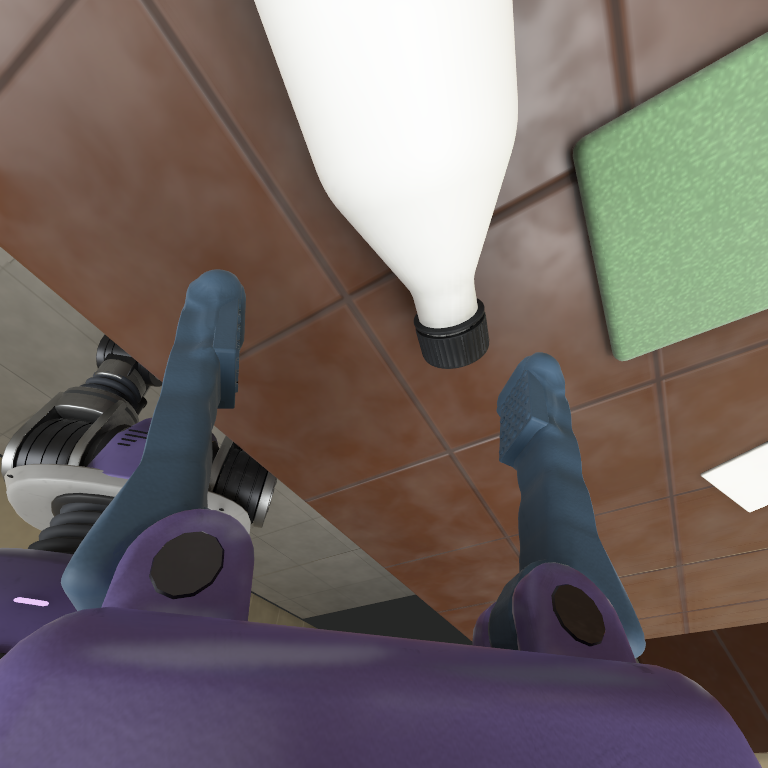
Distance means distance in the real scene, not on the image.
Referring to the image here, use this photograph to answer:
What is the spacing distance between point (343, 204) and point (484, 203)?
4.8cm

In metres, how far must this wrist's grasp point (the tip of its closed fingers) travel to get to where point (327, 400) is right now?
0.13

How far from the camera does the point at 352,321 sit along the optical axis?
214mm

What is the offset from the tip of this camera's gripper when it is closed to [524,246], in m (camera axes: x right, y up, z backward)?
(0.073, 0.057, -0.050)

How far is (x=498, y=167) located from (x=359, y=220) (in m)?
0.05

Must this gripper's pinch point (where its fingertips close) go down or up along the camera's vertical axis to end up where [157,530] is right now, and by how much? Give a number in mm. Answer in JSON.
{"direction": "down", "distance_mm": 37}

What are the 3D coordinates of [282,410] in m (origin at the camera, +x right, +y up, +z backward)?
(-0.074, -0.019, -0.259)

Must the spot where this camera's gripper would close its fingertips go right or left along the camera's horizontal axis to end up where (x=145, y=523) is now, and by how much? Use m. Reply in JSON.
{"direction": "left", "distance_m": 0.038}

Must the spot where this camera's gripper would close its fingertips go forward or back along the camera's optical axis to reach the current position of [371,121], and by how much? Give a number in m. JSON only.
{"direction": "back", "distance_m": 0.038}

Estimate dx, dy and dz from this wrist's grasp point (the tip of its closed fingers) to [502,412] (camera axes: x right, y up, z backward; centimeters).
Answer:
(4.6, -2.6, -0.3)

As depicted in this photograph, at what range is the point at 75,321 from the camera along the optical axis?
121.3cm

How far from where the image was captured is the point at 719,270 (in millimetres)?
180

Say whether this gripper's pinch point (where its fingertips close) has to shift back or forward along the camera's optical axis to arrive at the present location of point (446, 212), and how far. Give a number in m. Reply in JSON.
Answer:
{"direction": "back", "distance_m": 0.019}

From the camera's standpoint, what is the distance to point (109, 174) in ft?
0.55

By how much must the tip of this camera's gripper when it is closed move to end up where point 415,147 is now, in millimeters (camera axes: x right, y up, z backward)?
(9, 52, 36)

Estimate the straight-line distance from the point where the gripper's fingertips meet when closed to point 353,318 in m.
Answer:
0.08

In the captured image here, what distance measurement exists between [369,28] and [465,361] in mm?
119

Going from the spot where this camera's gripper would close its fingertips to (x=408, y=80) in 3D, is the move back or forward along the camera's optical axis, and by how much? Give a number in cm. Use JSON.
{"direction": "back", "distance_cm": 4.4}

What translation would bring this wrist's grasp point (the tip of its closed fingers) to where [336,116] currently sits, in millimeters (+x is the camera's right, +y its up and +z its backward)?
(-14, 61, 35)

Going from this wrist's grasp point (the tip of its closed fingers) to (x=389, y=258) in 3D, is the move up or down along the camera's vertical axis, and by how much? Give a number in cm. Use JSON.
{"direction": "up", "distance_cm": 3.4}
